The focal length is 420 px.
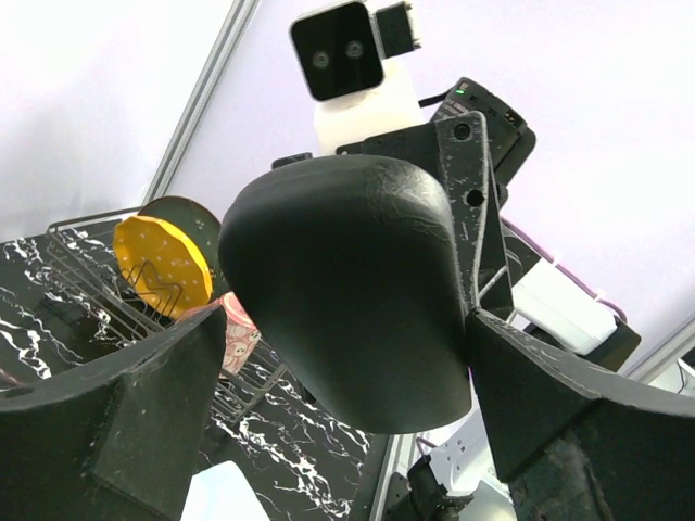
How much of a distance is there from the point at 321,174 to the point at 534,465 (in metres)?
0.087

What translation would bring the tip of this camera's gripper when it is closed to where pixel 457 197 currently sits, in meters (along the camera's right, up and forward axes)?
(0.050, 0.049, 0.039)

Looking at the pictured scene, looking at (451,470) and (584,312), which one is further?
(451,470)

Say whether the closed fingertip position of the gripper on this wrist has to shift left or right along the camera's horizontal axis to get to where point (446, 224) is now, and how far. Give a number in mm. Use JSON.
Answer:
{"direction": "right", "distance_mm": 26}

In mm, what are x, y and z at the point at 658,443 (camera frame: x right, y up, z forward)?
(45, -26, 60)

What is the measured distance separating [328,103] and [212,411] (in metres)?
0.568

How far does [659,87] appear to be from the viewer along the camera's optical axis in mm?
669

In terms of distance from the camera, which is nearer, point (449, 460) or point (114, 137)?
point (449, 460)

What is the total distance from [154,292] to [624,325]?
26.99 inches

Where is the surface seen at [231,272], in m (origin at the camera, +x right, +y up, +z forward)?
(-0.031, -0.002, 0.114)

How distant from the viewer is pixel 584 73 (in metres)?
0.687

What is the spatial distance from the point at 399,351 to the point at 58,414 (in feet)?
0.279

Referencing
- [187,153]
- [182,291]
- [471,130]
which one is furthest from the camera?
[187,153]

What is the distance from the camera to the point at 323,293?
114mm

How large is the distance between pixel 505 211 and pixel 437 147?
2.061 feet

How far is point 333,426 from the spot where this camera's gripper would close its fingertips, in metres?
0.689

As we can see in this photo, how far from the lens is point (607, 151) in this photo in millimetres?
714

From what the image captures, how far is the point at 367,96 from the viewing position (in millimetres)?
215

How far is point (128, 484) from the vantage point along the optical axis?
0.091 metres

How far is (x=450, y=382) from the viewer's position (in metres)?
0.139

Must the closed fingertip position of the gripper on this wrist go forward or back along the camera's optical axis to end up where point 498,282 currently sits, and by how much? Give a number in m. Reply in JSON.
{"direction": "forward", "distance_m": 0.061}

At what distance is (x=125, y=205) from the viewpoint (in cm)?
91.4

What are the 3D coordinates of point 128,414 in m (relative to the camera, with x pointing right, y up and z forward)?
(-0.048, -0.032, 0.091)

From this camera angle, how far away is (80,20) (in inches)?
22.21

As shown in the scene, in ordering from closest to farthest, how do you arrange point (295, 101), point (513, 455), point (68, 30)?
point (513, 455) < point (68, 30) < point (295, 101)

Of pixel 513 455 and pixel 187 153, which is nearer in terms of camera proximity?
pixel 513 455

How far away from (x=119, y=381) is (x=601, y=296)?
19.34 inches
